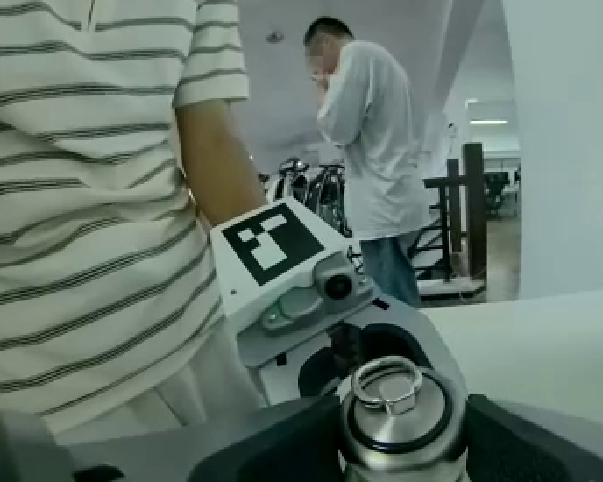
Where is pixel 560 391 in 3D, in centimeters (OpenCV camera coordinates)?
(24.9, 15.5, 15.3)

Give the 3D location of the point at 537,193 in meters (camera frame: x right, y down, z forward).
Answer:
(0.719, -0.177, 0.609)

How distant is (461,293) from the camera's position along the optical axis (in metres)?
2.039

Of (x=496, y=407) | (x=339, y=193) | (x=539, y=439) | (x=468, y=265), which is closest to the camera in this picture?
(x=539, y=439)

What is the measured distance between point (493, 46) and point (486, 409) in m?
4.277

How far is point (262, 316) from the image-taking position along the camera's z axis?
167 millimetres

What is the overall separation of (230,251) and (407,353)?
127mm

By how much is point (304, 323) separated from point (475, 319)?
325 millimetres

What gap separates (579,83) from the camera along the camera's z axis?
32.6 centimetres

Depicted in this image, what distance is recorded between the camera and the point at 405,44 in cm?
276.5

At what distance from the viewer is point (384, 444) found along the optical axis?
69mm

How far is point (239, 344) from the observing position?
16.1 centimetres

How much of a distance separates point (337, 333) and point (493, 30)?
4.006 meters

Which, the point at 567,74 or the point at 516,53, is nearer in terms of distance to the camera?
the point at 567,74

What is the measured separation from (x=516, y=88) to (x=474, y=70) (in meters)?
3.437

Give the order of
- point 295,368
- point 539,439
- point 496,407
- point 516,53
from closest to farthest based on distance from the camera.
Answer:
point 539,439 < point 496,407 < point 295,368 < point 516,53

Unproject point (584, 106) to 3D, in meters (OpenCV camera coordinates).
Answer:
(0.561, -0.326, 0.324)

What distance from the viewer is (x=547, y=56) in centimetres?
43.0

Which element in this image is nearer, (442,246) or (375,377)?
(375,377)

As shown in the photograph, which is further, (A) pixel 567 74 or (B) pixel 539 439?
(A) pixel 567 74

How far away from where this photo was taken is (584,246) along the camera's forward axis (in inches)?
14.58

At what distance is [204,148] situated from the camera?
34.9cm
